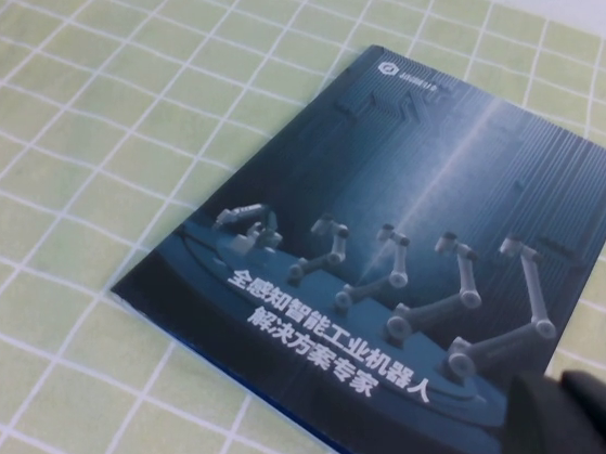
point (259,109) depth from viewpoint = 48 cm
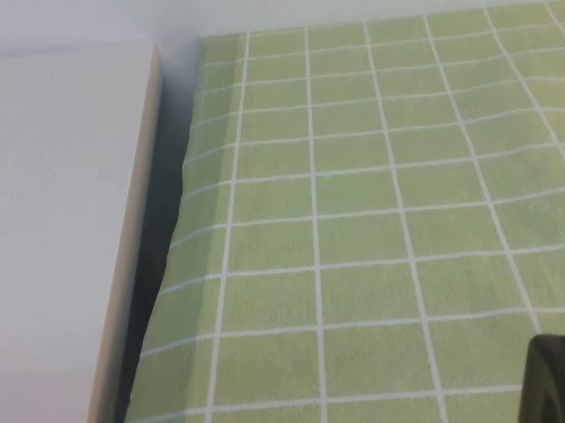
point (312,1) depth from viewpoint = 57 cm
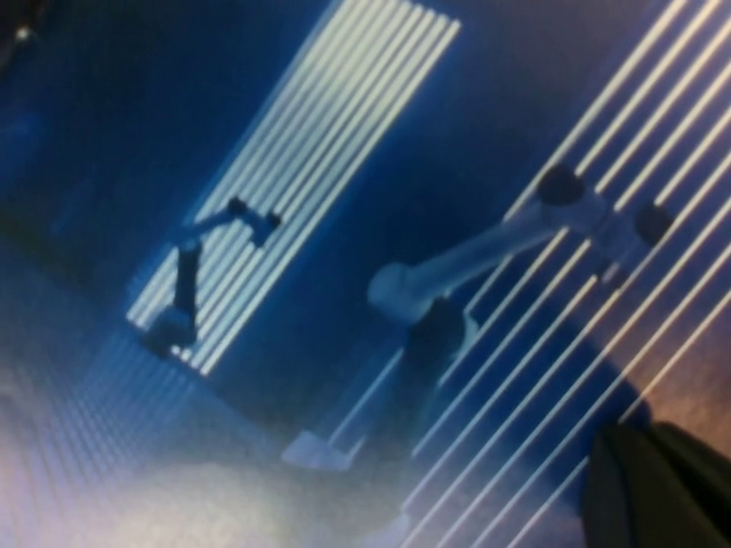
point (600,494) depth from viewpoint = 11 cm
